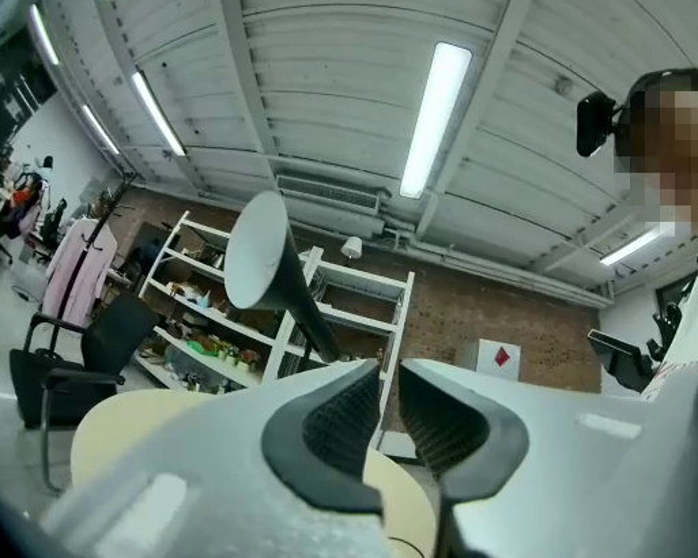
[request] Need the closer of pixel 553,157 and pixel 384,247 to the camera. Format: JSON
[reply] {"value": "pixel 553,157"}
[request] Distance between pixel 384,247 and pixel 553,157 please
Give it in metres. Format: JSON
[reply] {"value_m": 2.01}
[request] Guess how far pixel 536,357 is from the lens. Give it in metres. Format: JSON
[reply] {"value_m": 1.95}
